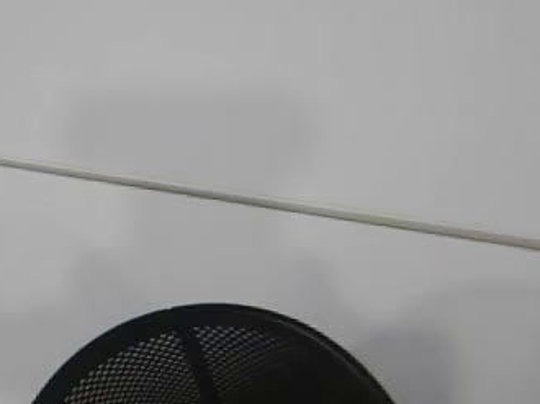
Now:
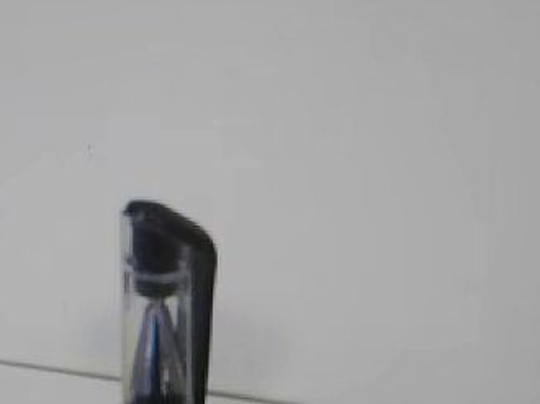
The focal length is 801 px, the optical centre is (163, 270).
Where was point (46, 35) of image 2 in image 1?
out of view
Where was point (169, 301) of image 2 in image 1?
moved
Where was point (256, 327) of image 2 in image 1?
[277, 110]
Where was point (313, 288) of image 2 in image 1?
[356, 57]
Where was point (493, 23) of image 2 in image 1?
out of view
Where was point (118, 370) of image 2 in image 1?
[96, 164]
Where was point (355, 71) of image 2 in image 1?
out of view
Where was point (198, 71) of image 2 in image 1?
out of view
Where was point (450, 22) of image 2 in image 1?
out of view
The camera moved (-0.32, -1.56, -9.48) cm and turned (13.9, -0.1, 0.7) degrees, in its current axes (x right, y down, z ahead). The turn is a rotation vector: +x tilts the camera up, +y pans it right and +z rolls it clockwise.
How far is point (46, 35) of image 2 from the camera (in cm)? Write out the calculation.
Same point in image 1: out of view, so can't triangulate
Depth ≈ 62.6 cm
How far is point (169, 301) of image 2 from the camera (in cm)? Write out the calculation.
Same point in image 1: it moved, so can't triangulate
Depth ≈ 10.3 cm
